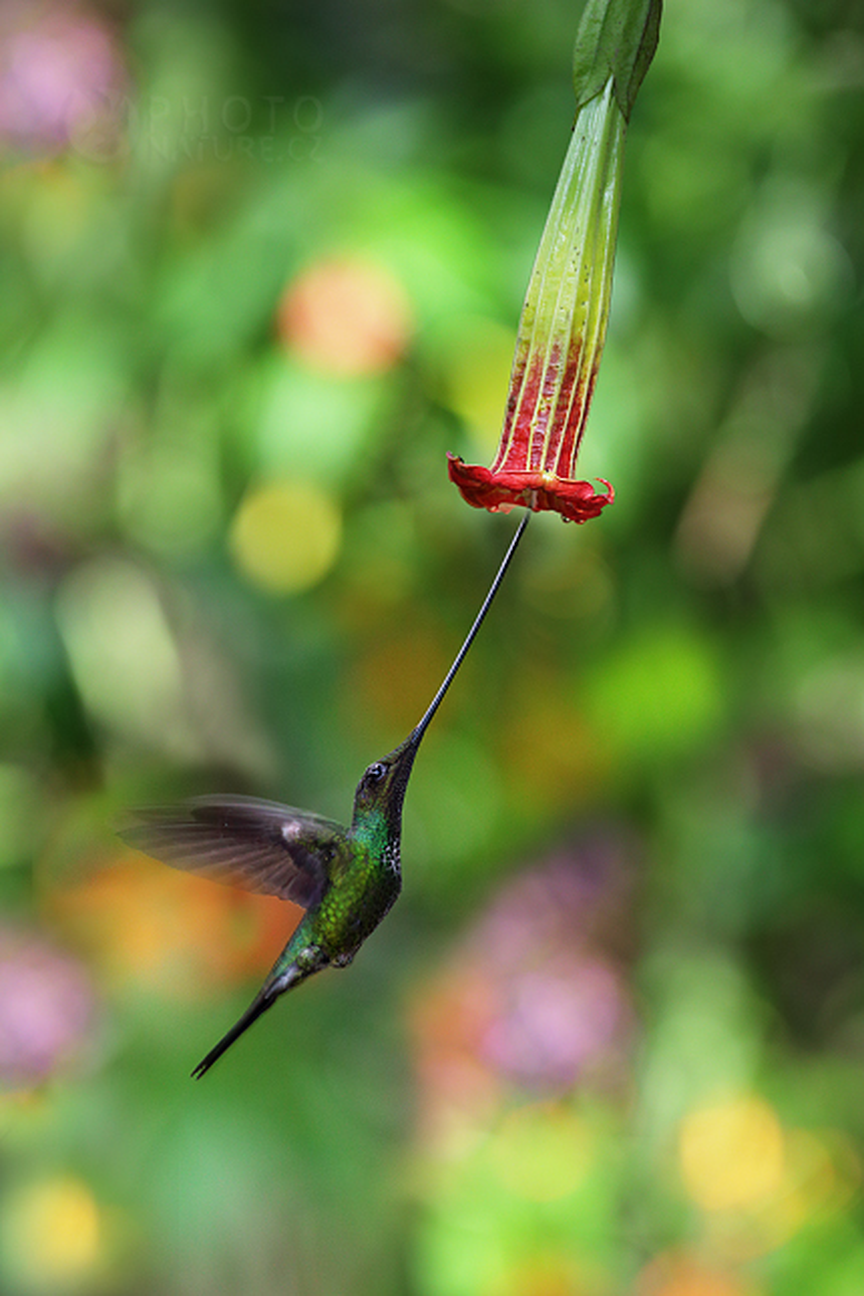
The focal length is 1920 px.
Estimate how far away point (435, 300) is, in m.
0.938
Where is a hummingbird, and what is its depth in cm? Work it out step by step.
Location: (302, 854)
Endpoints: (193, 1075), (527, 513)
Apparent size = sqrt((527 - 193)^2 + (1075 - 513)^2) = 654 px
Actual size ≈ 21.5 cm
Distance = focal length * actual size / apparent size = 1920 * 21.5 / 654 = 63.1 cm
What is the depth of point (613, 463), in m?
0.968
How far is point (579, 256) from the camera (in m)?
0.531
